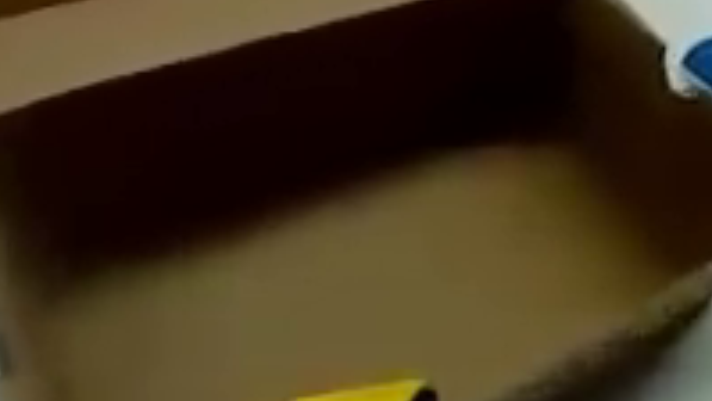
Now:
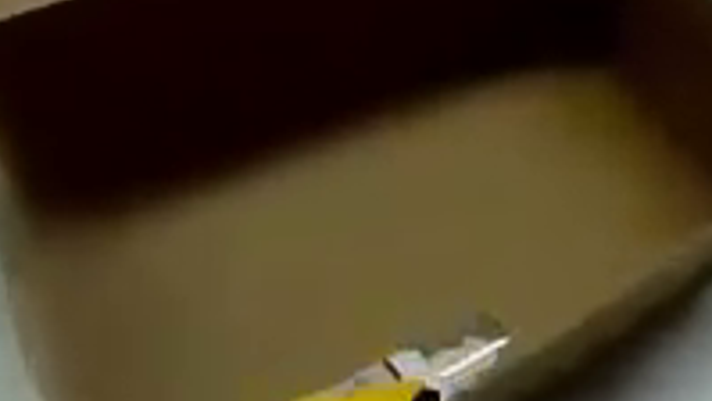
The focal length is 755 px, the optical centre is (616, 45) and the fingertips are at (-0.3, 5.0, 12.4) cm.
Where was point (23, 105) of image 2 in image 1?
[6, 192]
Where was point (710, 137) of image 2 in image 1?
[657, 211]
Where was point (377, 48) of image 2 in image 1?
[341, 128]
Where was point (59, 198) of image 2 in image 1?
[38, 274]
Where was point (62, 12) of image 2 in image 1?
[44, 108]
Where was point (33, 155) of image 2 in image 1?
[15, 237]
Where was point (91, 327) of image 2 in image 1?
[71, 390]
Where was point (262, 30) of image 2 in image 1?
[229, 117]
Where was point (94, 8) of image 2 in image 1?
[75, 103]
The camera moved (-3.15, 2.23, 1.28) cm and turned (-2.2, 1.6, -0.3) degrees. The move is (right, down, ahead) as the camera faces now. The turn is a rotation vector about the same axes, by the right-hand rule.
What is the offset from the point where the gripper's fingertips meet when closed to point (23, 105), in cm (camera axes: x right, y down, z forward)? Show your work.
Same point in image 1: (6, 192)
Lens distortion: too large to triangulate
Depth by eye ≈ 18.1 cm
Right of the camera ≈ -18.5 cm
Down from the camera ≈ 1.9 cm
Offset = (right, down, depth) - fingertips = (-18.5, 1.9, 18.1) - (-0.3, 5.0, 12.4) = (-18.2, -3.1, 5.7) cm
Would the fingertips close on that exact spot? no
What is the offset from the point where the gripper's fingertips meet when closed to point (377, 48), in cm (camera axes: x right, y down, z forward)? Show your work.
Same point in image 1: (341, 128)
Lens distortion: too large to triangulate
Depth by eye ≈ 29.9 cm
Right of the camera ≈ -9.8 cm
Down from the camera ≈ 0.1 cm
Offset = (right, down, depth) - fingertips = (-9.8, 0.1, 29.9) - (-0.3, 5.0, 12.4) = (-9.5, -4.9, 17.5) cm
Would the fingertips close on that exact spot? no
